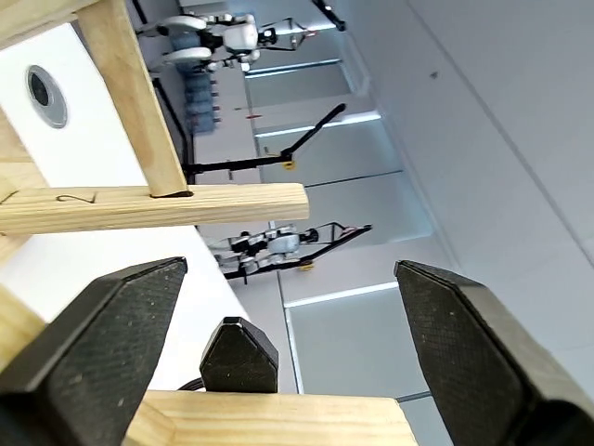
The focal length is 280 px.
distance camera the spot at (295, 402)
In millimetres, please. 132
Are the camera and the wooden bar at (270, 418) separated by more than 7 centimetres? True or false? true
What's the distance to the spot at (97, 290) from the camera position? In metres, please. 0.064
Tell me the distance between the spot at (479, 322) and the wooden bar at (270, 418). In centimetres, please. 9.8
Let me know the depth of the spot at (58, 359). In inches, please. 1.8
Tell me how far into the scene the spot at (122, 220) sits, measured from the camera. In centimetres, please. 15.5
